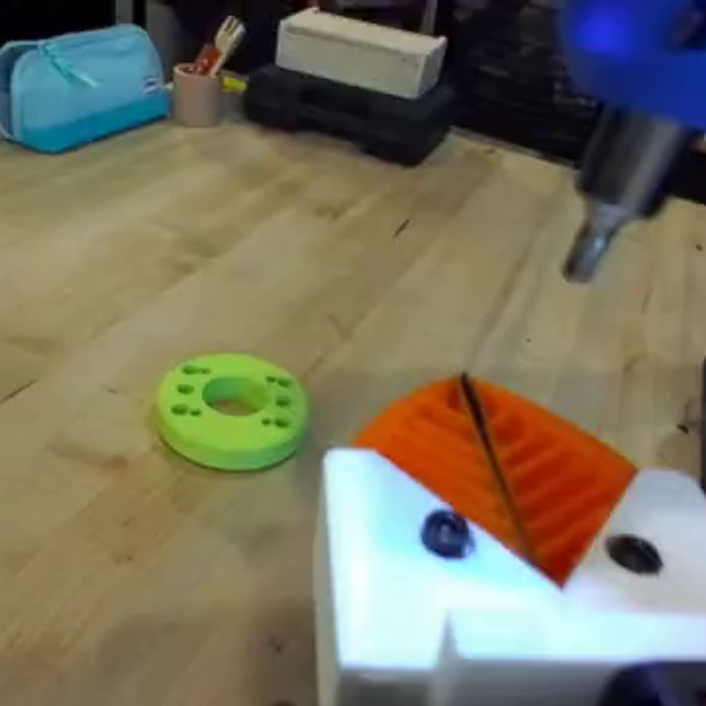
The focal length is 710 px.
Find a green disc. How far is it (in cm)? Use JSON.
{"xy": [232, 403], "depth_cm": 43.6}
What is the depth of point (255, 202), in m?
0.696
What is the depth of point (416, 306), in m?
0.573
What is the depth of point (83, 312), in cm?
50.3
